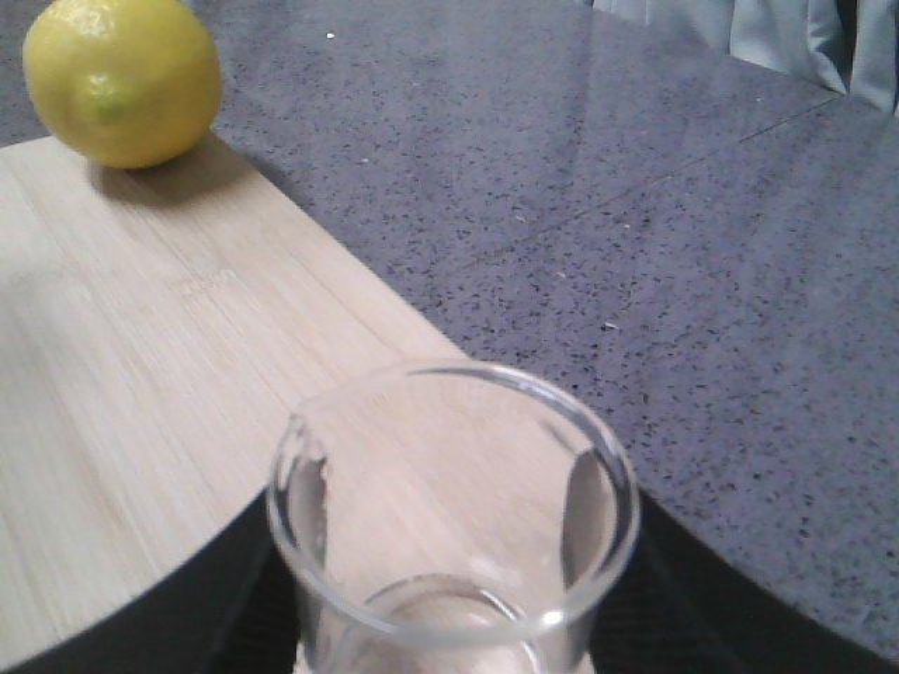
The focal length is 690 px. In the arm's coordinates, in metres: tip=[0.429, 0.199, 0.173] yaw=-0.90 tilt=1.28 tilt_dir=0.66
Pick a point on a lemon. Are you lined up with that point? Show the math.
Lemon: at (122, 76)
Spot straight below the gripper: (456, 559)
Error right in the image ≈ -0.106 m
Error up in the image ≈ 0.157 m
Image right, in the arm's axes = (cos(yaw), sin(yaw)) = (cos(-0.90), sin(-0.90)) = (0.622, -0.783)
Image up, in the arm's axes = (-sin(yaw), cos(yaw)) = (0.783, 0.622)
Move = error right × image right + error up × image up = -0.106 × (0.622, -0.783) + 0.157 × (0.783, 0.622) = (0.057, 0.181) m
Goal = tip + move = (0.429, 0.199) + (0.057, 0.181) = (0.486, 0.380) m
Length of the move = √(0.057² + 0.181²) = 0.190 m
Lined up (within 0.02 m)? 0.190 ≥ 0.02, so no
